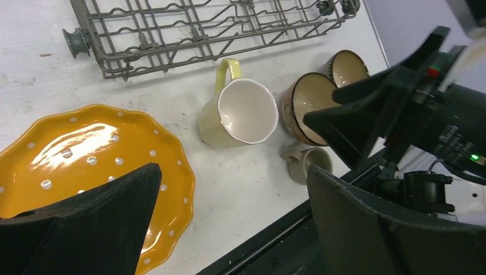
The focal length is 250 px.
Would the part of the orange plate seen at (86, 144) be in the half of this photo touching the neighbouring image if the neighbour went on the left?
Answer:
Yes
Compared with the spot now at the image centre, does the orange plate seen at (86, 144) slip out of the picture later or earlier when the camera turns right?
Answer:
Earlier
